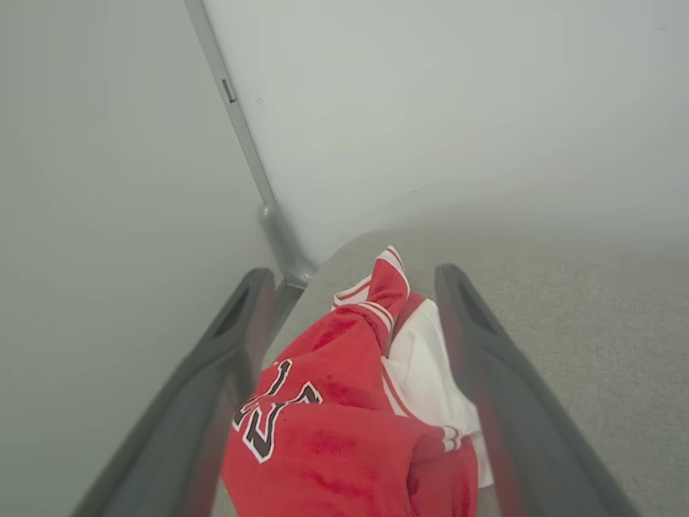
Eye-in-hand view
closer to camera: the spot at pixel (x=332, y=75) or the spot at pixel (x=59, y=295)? the spot at pixel (x=59, y=295)
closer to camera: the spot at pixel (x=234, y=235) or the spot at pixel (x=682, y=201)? the spot at pixel (x=682, y=201)
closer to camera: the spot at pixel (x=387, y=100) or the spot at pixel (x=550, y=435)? the spot at pixel (x=550, y=435)
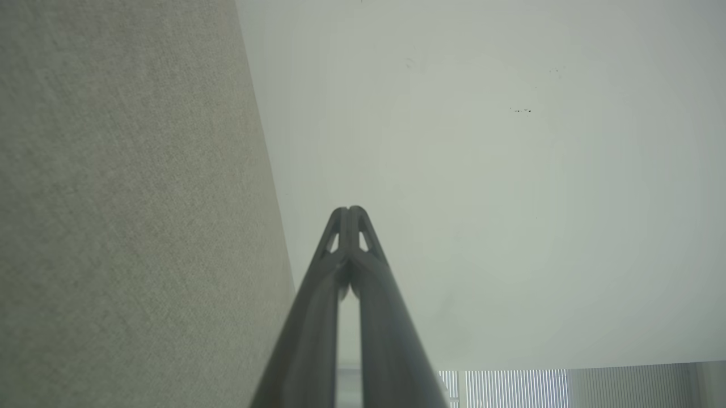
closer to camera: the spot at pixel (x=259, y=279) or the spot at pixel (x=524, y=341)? the spot at pixel (x=259, y=279)
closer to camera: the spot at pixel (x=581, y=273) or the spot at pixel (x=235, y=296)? the spot at pixel (x=235, y=296)
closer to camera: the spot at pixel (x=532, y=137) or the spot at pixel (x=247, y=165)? the spot at pixel (x=247, y=165)
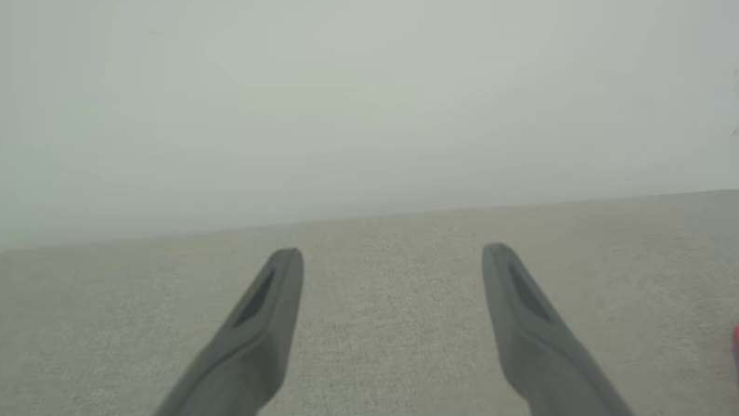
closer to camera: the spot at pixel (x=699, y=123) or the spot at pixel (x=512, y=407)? the spot at pixel (x=512, y=407)
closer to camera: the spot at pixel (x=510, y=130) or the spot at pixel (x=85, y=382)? the spot at pixel (x=85, y=382)
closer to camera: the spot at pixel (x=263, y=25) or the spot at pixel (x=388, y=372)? the spot at pixel (x=388, y=372)
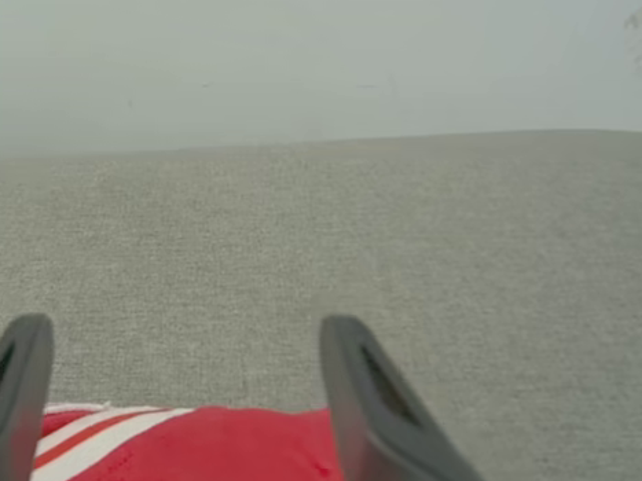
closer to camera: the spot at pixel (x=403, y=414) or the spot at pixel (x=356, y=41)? the spot at pixel (x=403, y=414)
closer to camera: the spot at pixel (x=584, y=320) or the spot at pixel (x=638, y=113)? the spot at pixel (x=584, y=320)
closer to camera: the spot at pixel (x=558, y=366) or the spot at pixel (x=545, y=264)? the spot at pixel (x=558, y=366)
